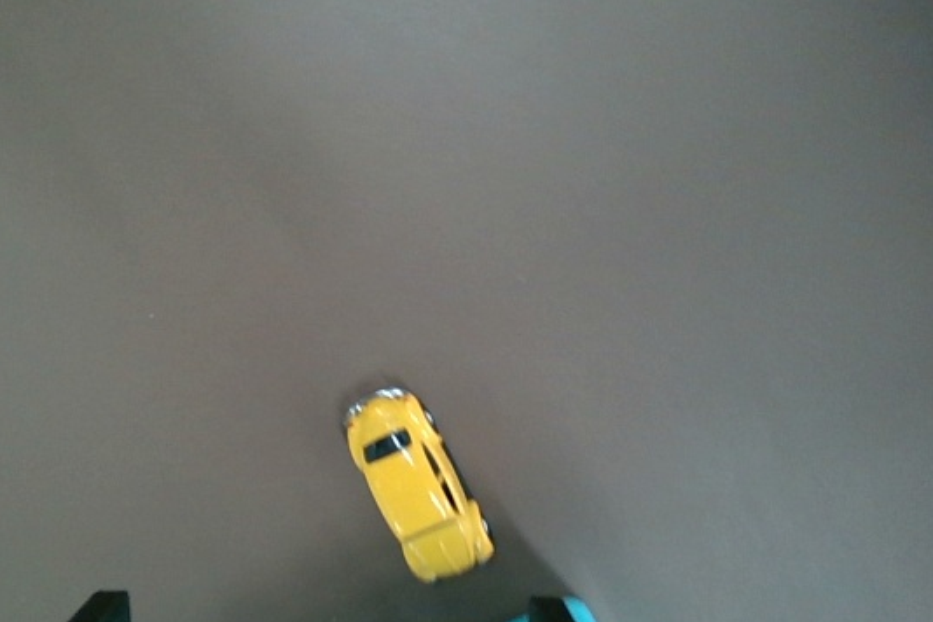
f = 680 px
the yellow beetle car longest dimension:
0.11 meters.
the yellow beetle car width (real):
0.04 meters.
